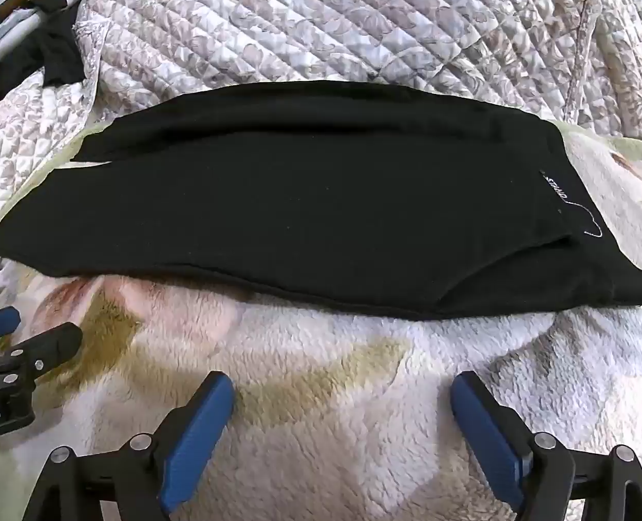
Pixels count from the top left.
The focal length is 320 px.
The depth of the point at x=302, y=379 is 4.4 inches.
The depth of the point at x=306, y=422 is 3.9 inches.
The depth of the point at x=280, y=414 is 4.0 inches.
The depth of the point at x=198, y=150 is 10.3 inches.
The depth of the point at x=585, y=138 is 9.9 inches.
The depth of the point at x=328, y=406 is 4.0 inches.
